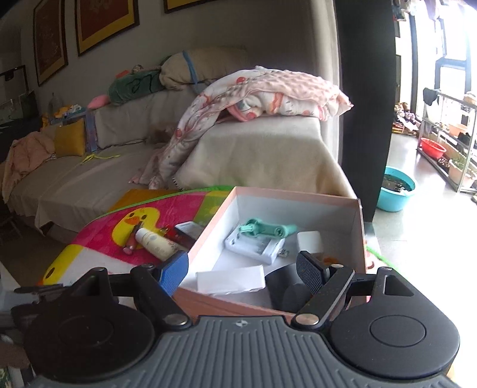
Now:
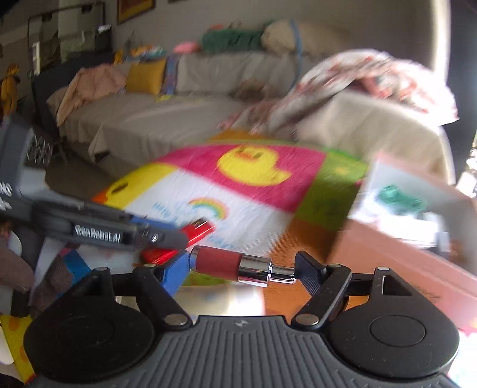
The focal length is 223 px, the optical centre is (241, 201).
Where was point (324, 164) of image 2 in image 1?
[201, 207]
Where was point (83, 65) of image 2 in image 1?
[15, 137]
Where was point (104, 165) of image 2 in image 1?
[53, 234]
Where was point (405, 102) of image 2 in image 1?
[280, 113]
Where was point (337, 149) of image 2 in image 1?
[218, 185]
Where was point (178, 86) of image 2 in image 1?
[99, 142]
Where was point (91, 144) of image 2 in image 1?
[36, 218]
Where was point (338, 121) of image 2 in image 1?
[210, 160]
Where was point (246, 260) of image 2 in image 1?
hidden
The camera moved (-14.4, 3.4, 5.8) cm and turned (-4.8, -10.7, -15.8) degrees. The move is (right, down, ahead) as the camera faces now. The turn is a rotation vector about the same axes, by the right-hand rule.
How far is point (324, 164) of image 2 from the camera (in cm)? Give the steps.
In image 1: (201, 207)
Lens distortion: too large to triangulate
Estimated depth ≈ 37.9 cm
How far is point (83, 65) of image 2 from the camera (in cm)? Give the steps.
In image 1: (15, 137)
Lens distortion: too large to triangulate
Estimated depth ≈ 148.7 cm
